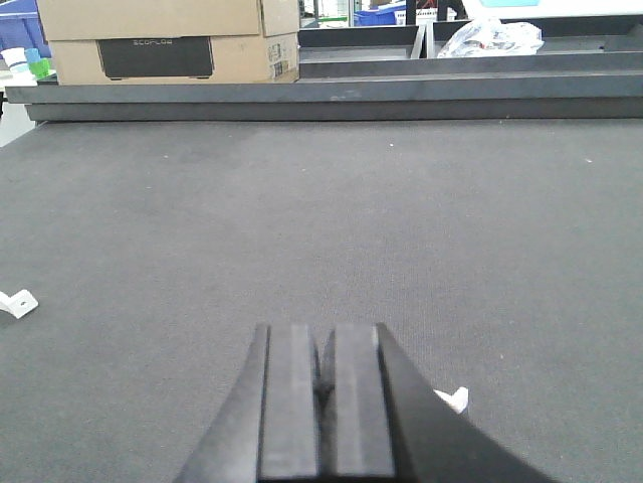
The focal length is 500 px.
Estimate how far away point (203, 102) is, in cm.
98.9
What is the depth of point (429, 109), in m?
0.915
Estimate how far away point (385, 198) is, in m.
0.704
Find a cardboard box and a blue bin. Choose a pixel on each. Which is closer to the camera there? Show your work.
Cardboard box: at (103, 40), depth ~ 98.9 cm
Blue bin: at (21, 30), depth ~ 159.5 cm
Comparison: 98.9 < 159.5
Answer: cardboard box
